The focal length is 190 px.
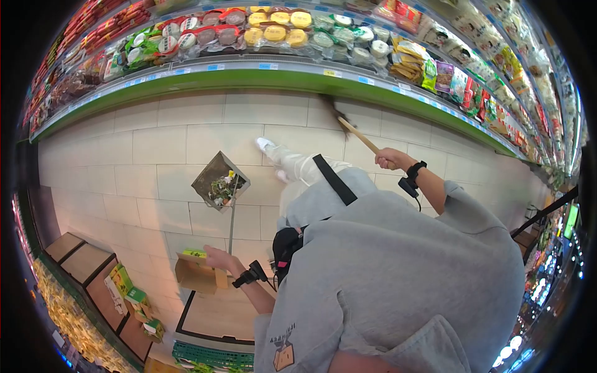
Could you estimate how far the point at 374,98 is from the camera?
3.940 feet

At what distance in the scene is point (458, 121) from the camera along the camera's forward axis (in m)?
1.169

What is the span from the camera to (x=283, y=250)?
0.468 metres

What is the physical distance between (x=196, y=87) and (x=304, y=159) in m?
0.900

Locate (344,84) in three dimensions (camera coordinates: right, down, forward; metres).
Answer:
(0.272, -0.679, 1.101)

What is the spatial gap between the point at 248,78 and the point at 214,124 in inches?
17.82

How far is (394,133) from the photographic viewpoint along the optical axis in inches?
56.30

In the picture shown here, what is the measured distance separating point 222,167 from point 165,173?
0.720 m

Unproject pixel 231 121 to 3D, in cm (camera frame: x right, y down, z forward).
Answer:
(-52.6, -48.9, 127.6)

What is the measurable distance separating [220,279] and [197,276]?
0.204 meters

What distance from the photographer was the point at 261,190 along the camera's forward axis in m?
1.403

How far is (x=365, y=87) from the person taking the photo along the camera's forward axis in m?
1.109

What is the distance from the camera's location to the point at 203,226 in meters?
1.414

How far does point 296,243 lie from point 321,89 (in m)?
1.086

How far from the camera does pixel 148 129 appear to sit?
1.181 meters

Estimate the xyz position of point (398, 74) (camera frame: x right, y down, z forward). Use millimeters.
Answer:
(585, -702, 918)

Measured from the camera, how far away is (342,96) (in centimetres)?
122.1

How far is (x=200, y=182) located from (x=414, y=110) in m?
1.599
